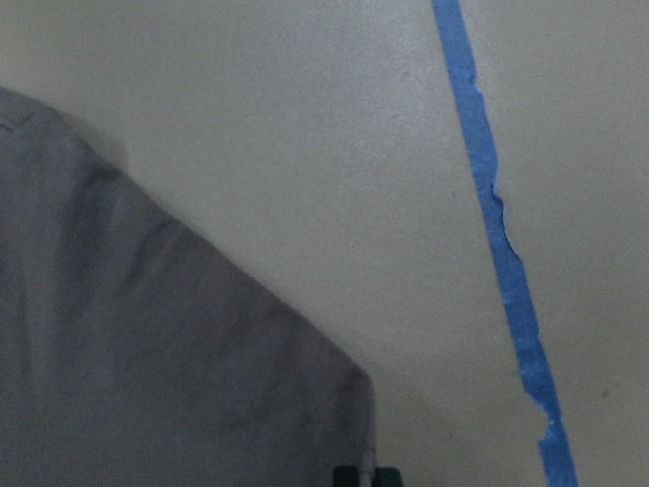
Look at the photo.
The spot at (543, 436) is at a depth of 6.4 inches.
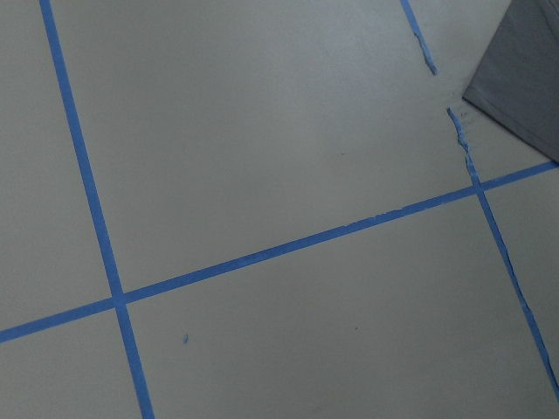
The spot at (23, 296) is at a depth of 14.3 inches.
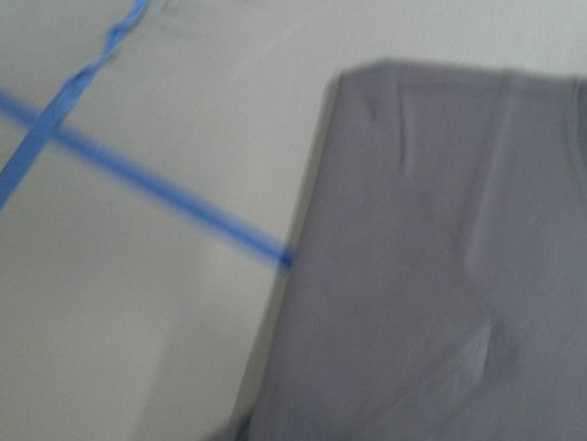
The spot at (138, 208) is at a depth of 11.1 inches.
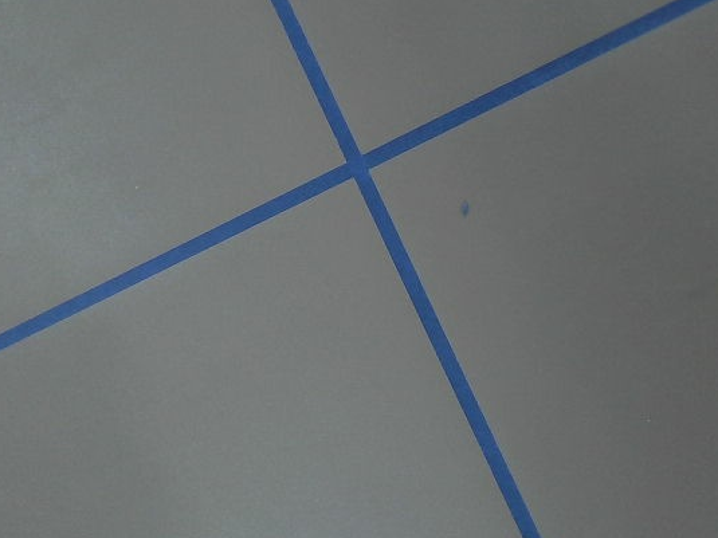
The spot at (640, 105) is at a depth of 14.2 inches.
